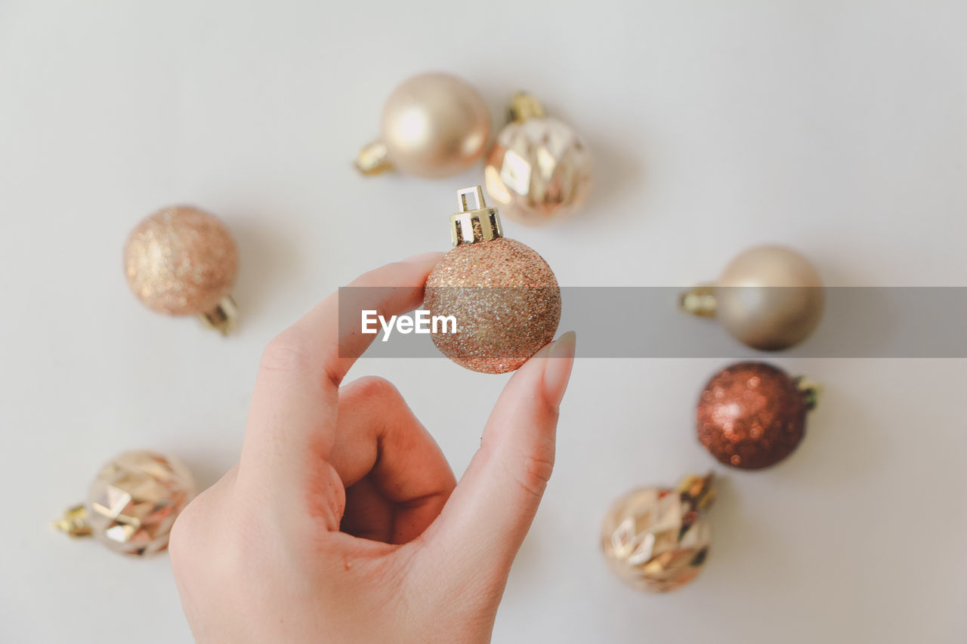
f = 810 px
What is the Euclidean distance between the christmas ornament at (491, 292) and the matte beige bauble at (764, 297)? Roughly is fine. Say it as you would aloud.
One hundred fifteen millimetres
The matte beige bauble at (764, 297) is how far from the camera? Roughly is fine. Say it as you would aloud.
Two hundred thirty-one millimetres
What is the distance between the camera and the christmas ornament at (491, 292)? Roughly is fine. Say it as you would aloud.
One hundred forty-seven millimetres
Is the spot at (901, 161) in excess of 130 millimetres from the lens?
Yes
